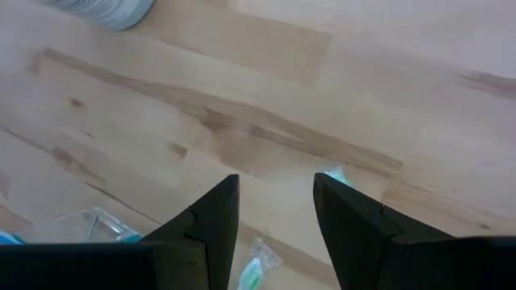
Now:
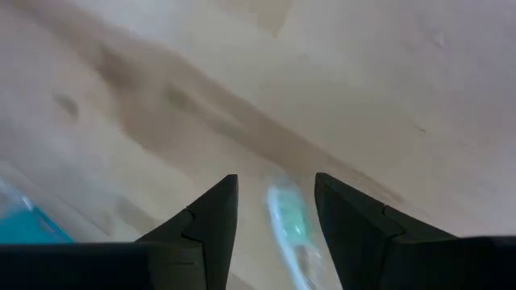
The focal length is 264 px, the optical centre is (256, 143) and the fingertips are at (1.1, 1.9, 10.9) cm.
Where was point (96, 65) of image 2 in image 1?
[202, 120]
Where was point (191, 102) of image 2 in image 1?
[267, 132]
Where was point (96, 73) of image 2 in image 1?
[202, 125]
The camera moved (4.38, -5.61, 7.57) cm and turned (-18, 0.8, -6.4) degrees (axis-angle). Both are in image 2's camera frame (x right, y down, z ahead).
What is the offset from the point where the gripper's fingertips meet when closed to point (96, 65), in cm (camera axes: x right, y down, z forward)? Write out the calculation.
In image 1: (202, 120)
Lens distortion: small
With the camera's turn undone = (202, 120) rotated by (18, -0.8, 6.4) degrees = (201, 24)
Parallax in x = 201 − 96 = 105 px
Pixels from centre = 201 − 256 = -55 px
Depth = (focal length × move right − pixels from centre × move ahead) ÷ parallax = (264 × 4.38 − (-55) × 7.57) ÷ 105 = (1156.32 − (-416.35)) ÷ 105 = 1572.67 ÷ 105 = 15.0 cm
Right of the camera = (x − centre x) × depth ÷ focal length = (96 − 256) × 15.0 ÷ 264 = -9.1 cm
Down from the camera = (y − centre y) × depth ÷ focal length = (65 − 143) × 15.0 ÷ 264 = -4.4 cm
From the fingertips = (right, down, depth) − fingertips = (-9.1, -4.4, 15.0) − (1.1, 1.9, 10.9) = (-10.2, -6.3, 4.1) cm
Would closing now pinch that exact spot? no
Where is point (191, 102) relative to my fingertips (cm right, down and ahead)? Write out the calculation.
In image 1: (267, 132)
Lens distortion: small
With the camera's turn undone = (267, 132) rotated by (18, -0.8, 6.4) degrees = (270, 46)
Parallax in x = 270 − 191 = 79 px
Pixels from centre = 270 − 256 = 14 px
Depth = (focal length × move right − pixels from centre × move ahead) ÷ parallax = (264 × 4.38 − 14 × 7.57) ÷ 79 = (1156.32 − 105.98) ÷ 79 = 1050.34 ÷ 79 = 13.3 cm
Right of the camera = (x − centre x) × depth ÷ focal length = (191 − 256) × 13.3 ÷ 264 = -3.3 cm
Down from the camera = (y − centre y) × depth ÷ focal length = (102 − 143) × 13.3 ÷ 264 = -2.1 cm
From the fingertips = (right, down, depth) − fingertips = (-3.3, -2.1, 13.3) − (1.1, 1.9, 10.9) = (-4.4, -4.0, 2.4) cm
Would closing now pinch that exact spot? no
